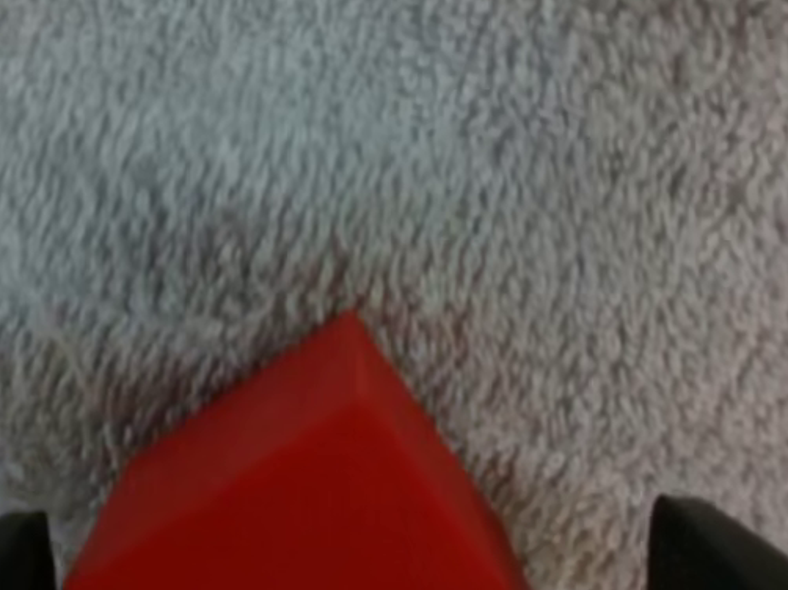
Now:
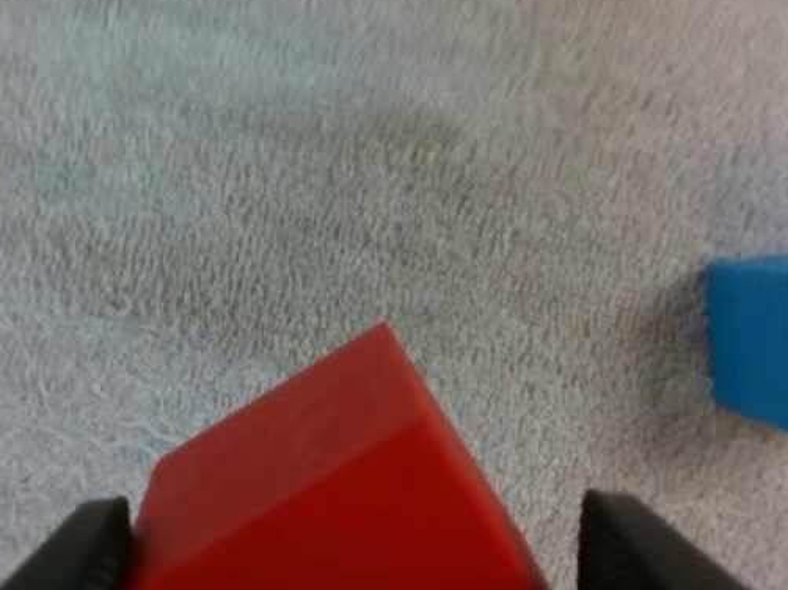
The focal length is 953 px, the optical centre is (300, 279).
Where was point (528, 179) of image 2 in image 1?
out of view
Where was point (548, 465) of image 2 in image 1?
out of view
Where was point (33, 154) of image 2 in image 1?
[98, 5]
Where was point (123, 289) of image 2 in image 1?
[260, 274]
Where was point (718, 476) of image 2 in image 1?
out of view
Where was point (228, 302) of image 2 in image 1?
[456, 310]
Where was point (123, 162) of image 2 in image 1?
[273, 28]
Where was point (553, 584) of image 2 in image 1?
out of view
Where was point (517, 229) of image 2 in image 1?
out of view
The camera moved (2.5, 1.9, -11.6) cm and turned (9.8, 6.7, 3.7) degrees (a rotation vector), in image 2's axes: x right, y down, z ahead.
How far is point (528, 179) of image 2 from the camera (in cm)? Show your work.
Match in image 1: out of view, so can't triangulate
Depth ~ 24.6 cm
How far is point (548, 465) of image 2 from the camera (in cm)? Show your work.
Match in image 1: out of view, so can't triangulate
Depth ~ 25.6 cm
